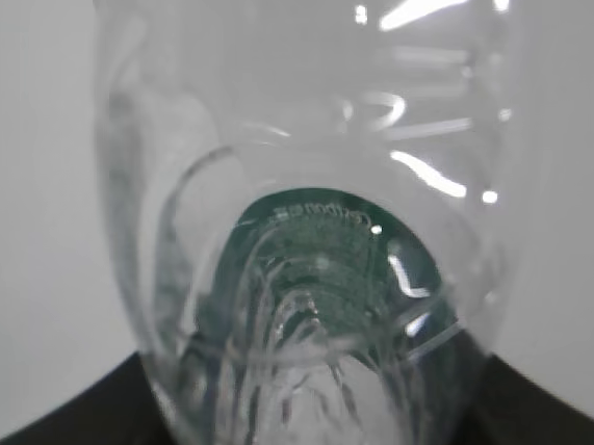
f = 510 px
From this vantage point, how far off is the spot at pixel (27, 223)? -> Approx. 0.314 m
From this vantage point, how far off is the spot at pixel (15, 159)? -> Approx. 0.315 m
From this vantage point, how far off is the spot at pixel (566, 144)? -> Approx. 0.385 m
